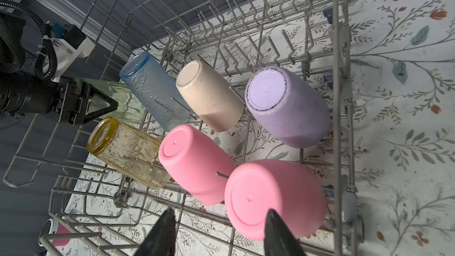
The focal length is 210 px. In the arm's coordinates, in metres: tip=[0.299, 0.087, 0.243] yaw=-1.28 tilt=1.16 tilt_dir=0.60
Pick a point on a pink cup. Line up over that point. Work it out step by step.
Pink cup: pixel (274, 197)
Spot straight below the gripper: (324, 239)
Gap right in the picture ≈ -0.004 m
Gap up in the picture ≈ 0.023 m
Picture right, in the arm's axes = (cos(yaw), sin(yaw)) = (cos(-1.28), sin(-1.28)) = (0.287, -0.958)
Picture up, in the arm's axes = (-sin(yaw), cos(yaw)) = (0.958, 0.287)
Move = gap right × picture right + gap up × picture up = -0.004 × (0.287, -0.958) + 0.023 × (0.958, 0.287) = (0.021, 0.010) m
Target = tip + move = (0.299, 0.087) + (0.021, 0.010) = (0.320, 0.097) m
Distance to move = √(0.021² + 0.010²) = 0.023 m
Lined up before moving (within 0.02 m)? 0.023 ≥ 0.02, so no
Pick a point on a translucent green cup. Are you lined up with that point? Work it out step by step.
Translucent green cup: pixel (123, 100)
Spot straight below the gripper: (324, 239)
Gap right in the picture ≈ -0.320 m
Gap up in the picture ≈ 0.245 m
Picture right, in the arm's axes = (cos(yaw), sin(yaw)) = (cos(-1.28), sin(-1.28)) = (0.287, -0.958)
Picture up, in the arm's axes = (-sin(yaw), cos(yaw)) = (0.958, 0.287)
Move = gap right × picture right + gap up × picture up = -0.320 × (0.287, -0.958) + 0.245 × (0.958, 0.287) = (0.143, 0.377) m
Target = tip + move = (0.299, 0.087) + (0.143, 0.377) = (0.442, 0.464) m
Distance to move = √(0.143² + 0.377²) = 0.403 m
Lined up (within 0.02 m)? 0.403 ≥ 0.02, so no
